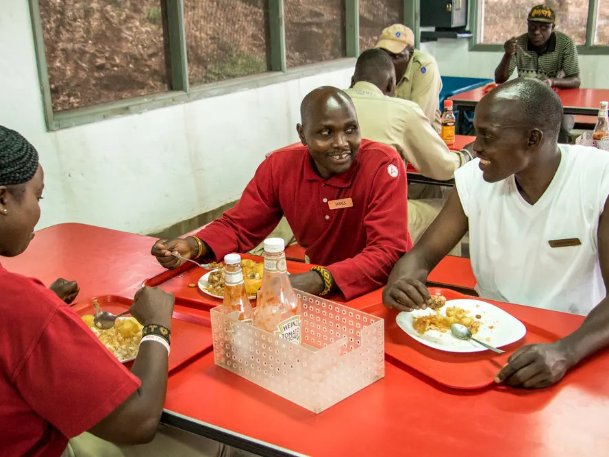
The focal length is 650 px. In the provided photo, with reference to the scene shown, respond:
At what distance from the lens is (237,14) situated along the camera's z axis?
526 cm

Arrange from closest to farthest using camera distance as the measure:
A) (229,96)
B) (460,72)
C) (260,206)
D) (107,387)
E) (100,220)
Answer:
1. (107,387)
2. (260,206)
3. (100,220)
4. (229,96)
5. (460,72)

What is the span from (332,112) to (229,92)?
2.89m

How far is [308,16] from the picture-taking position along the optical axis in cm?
609

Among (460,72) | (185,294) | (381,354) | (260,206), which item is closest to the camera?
(381,354)

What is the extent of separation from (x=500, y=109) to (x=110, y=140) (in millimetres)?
2937

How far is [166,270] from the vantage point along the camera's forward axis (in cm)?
228

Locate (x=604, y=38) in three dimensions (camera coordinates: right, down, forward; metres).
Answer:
(3.58, -2.27, 7.68)

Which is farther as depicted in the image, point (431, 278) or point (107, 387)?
point (431, 278)

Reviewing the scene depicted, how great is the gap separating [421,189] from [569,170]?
7.39 ft

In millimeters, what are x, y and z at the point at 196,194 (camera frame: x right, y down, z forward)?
(-820, -256, 4933)

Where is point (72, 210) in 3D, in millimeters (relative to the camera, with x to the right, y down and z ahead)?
(-1428, -114, 3997)

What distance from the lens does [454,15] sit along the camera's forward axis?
778 centimetres

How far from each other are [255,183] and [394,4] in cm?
562

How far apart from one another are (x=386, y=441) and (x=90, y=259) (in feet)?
4.96

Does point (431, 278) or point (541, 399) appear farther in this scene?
point (431, 278)

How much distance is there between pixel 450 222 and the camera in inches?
88.4

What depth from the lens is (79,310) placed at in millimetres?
2022

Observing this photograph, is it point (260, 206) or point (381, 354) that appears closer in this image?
point (381, 354)

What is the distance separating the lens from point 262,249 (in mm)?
3594

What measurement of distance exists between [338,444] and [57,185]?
309 cm

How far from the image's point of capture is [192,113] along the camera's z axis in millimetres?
4808

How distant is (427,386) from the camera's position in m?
1.51
